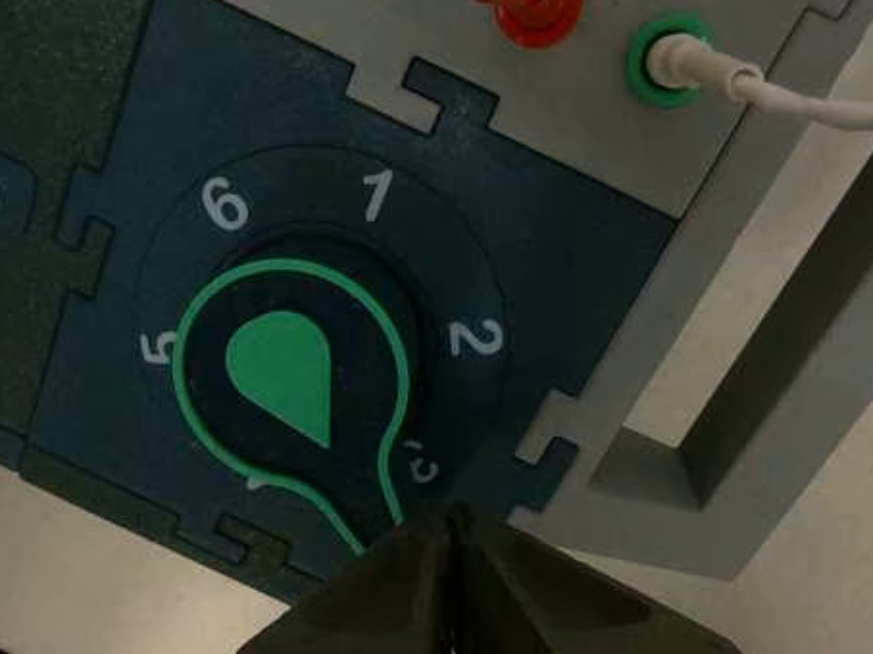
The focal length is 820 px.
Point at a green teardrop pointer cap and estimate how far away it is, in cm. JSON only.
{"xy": [295, 362], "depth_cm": 13.6}
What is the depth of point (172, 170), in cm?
15.0
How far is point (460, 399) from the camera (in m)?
0.158
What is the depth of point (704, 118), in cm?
13.4
